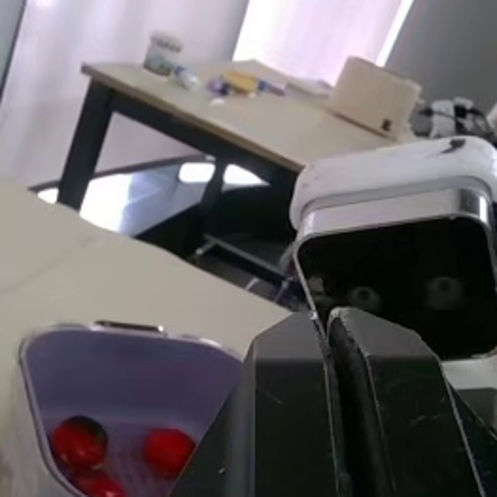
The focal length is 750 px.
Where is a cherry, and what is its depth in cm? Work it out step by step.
Position in the image: (80, 439)
Endpoints: (78, 416), (78, 469)
Size in the image = 469 - 416 = 53 px
True size: about 2.8 cm
Distance = focal length * true size / size in the image = 750 * 2.8 / 53 = 39.6 cm
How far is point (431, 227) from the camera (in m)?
0.154
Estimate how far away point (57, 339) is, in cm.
40.8
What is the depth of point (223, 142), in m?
1.368
